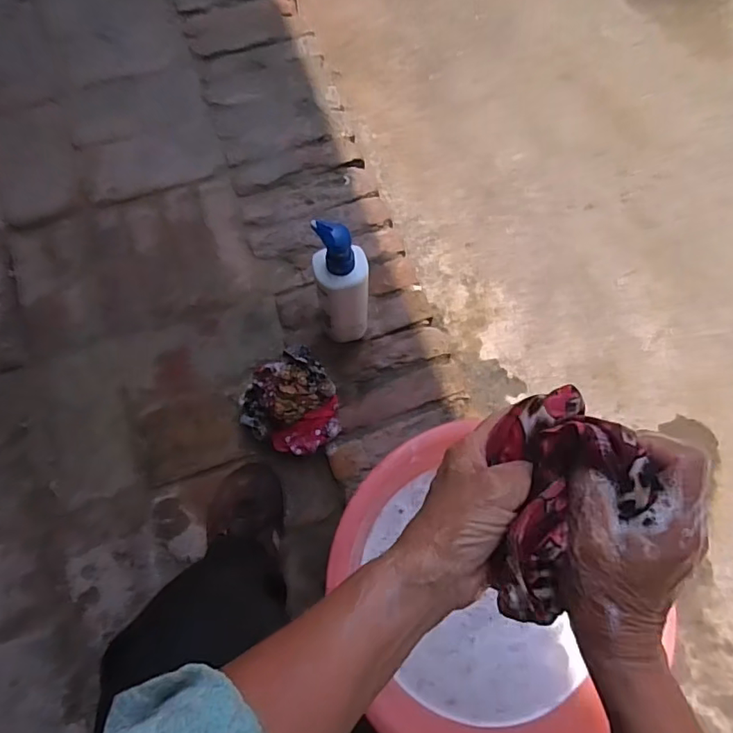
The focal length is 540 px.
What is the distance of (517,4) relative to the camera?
1117mm

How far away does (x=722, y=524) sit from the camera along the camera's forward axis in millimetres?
833

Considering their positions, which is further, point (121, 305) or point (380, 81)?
point (380, 81)

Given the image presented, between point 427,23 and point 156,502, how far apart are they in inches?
40.65

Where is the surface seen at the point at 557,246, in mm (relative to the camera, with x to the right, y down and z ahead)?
(338, -212, 956)

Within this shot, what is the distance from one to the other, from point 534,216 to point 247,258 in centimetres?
52.1

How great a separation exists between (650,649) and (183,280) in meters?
0.78

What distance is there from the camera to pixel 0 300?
83.6 cm

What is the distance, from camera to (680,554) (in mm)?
266

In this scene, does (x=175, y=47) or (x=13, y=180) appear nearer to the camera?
(x=13, y=180)

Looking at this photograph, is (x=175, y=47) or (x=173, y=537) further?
(x=175, y=47)

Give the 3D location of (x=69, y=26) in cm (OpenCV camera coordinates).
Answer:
(-53.4, -61.2, 97.3)

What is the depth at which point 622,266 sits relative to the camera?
981 millimetres

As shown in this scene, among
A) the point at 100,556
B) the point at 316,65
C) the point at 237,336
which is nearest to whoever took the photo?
the point at 100,556

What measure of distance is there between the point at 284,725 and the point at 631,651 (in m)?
0.18

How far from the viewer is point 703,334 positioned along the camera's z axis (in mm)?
907

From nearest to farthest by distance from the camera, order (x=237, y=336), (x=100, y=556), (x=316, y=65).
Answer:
(x=100, y=556) → (x=237, y=336) → (x=316, y=65)

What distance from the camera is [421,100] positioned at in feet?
3.43

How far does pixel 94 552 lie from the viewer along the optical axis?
0.73 meters

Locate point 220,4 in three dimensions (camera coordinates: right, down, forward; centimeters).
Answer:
(-27.4, -67.9, 101.5)

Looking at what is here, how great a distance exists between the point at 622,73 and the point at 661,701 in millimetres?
1168

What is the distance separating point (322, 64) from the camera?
980mm

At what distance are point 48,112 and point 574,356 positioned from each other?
985 millimetres
